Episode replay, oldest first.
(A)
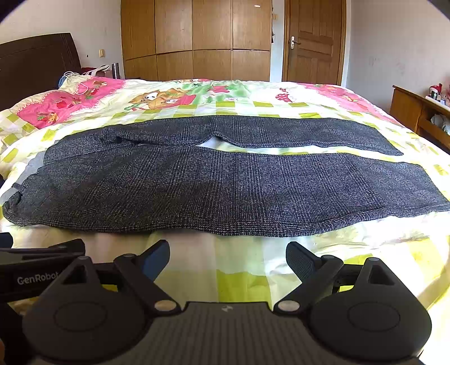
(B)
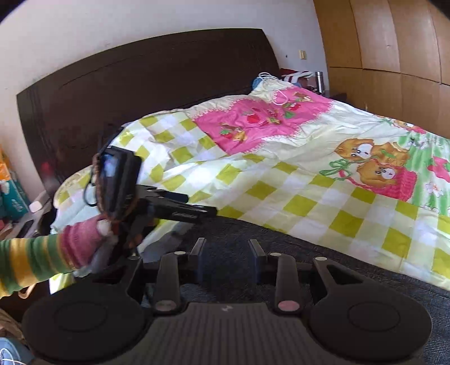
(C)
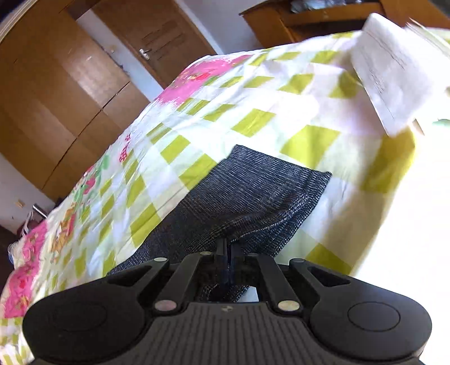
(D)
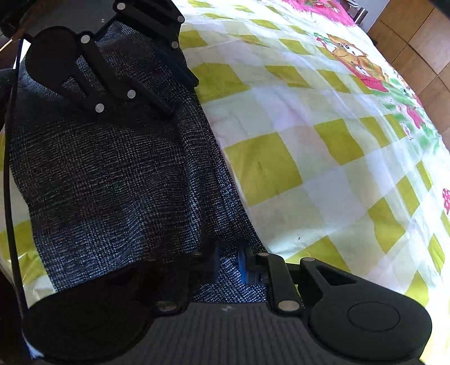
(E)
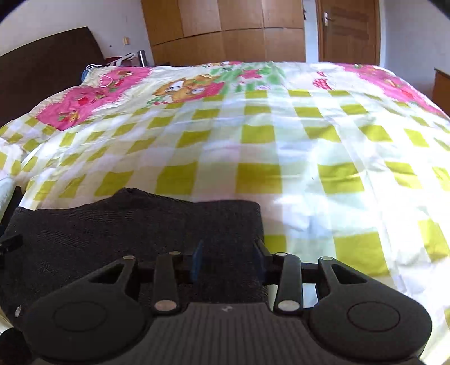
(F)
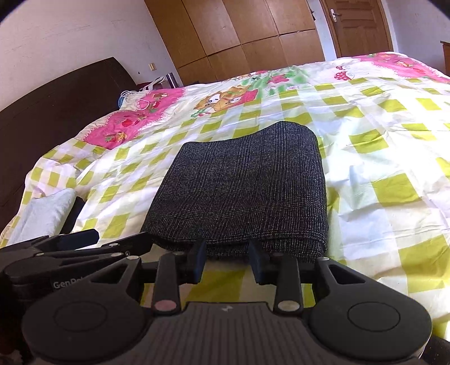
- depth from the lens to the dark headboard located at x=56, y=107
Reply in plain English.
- Estimated at 0.8 meters.
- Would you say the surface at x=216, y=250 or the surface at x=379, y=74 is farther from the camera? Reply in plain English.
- The surface at x=379, y=74, I'd say.
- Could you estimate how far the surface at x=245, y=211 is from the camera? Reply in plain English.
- 0.2 meters, roughly.
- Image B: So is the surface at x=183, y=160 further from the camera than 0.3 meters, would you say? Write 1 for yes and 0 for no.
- 1
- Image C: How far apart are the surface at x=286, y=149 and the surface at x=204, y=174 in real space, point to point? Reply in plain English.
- roughly 0.1 meters
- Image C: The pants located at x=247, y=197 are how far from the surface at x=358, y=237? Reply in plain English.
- Around 0.1 meters.
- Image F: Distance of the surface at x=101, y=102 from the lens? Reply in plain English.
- 1.1 meters, roughly.
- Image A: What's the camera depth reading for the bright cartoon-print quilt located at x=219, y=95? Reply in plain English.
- I'd estimate 0.7 meters.
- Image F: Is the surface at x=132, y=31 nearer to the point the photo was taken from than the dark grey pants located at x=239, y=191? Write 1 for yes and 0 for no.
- 0
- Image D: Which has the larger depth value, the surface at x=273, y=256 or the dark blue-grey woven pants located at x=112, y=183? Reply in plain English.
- The more distant is the dark blue-grey woven pants located at x=112, y=183.
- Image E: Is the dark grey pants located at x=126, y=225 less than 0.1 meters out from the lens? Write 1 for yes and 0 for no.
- 0
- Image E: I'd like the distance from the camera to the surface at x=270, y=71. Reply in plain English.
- Around 0.7 meters.
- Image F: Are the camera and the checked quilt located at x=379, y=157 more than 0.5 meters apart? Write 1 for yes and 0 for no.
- 0
